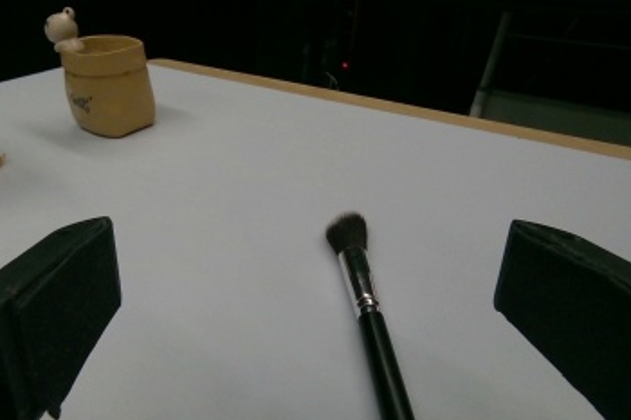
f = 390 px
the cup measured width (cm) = 7.5
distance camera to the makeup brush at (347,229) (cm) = 22.1
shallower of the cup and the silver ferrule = silver ferrule
